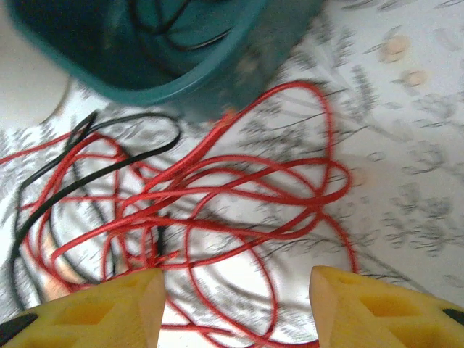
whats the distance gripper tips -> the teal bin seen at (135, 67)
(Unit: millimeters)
162 millimeters
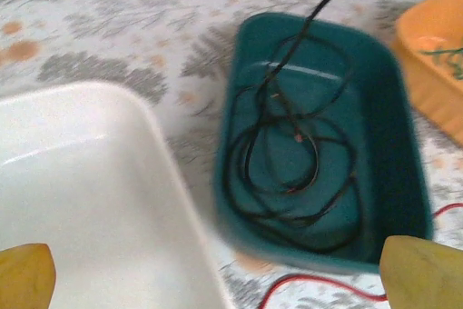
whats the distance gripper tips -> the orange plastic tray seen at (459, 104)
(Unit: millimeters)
356 millimeters
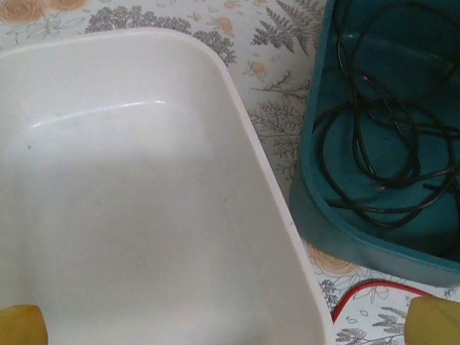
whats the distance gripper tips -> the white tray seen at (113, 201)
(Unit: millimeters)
183 millimeters
